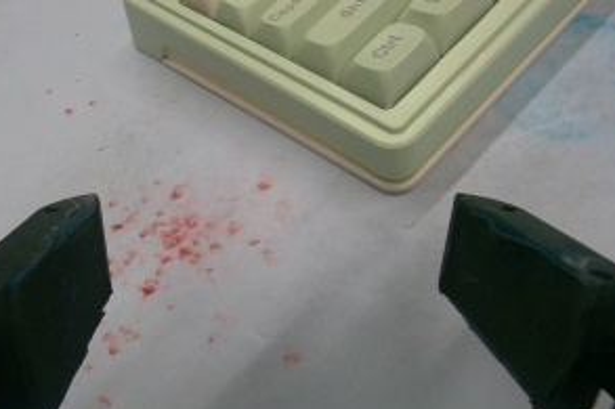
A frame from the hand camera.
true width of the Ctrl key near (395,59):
23 mm
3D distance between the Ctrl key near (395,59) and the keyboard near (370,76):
7 mm
